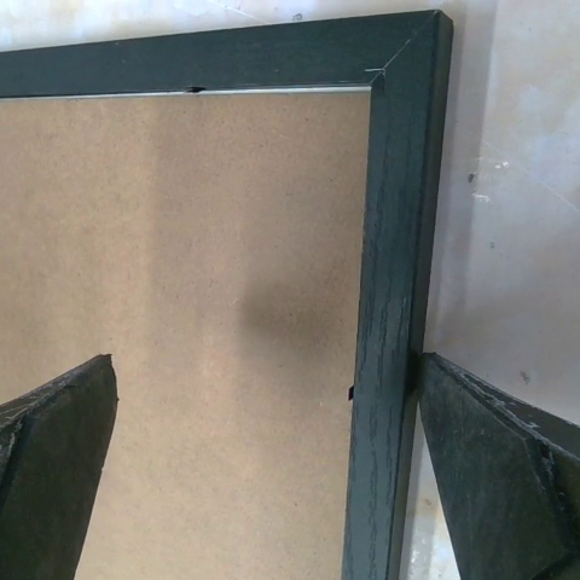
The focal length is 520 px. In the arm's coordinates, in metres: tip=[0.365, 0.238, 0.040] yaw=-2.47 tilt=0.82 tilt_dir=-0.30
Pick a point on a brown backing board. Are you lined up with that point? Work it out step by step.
Brown backing board: pixel (19, 236)
Spot straight below the gripper: (298, 348)
Offset right in the picture ≈ -0.135 m
Offset up in the picture ≈ 0.027 m
Picture right, in the arm's axes = (cos(yaw), sin(yaw)) = (cos(-2.47), sin(-2.47)) = (-0.783, -0.622)
Picture up, in the arm's axes = (-sin(yaw), cos(yaw)) = (0.622, -0.783)
Move = offset right * picture right + offset up * picture up = -0.135 * (-0.783, -0.622) + 0.027 * (0.622, -0.783) = (0.122, 0.063) m
Goal = tip + move = (0.365, 0.238) + (0.122, 0.063) = (0.487, 0.301) m
Distance to move = sqrt(0.122^2 + 0.063^2) = 0.137 m
Lined up (within 0.02 m)? 0.137 >= 0.02, so no
